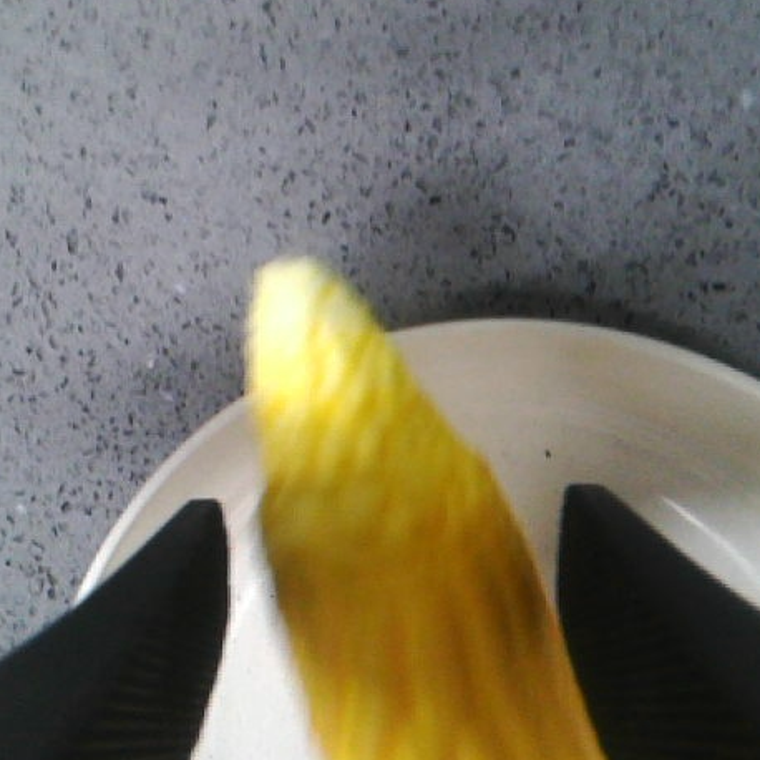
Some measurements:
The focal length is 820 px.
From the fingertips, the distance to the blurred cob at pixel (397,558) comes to 1.6 centimeters.
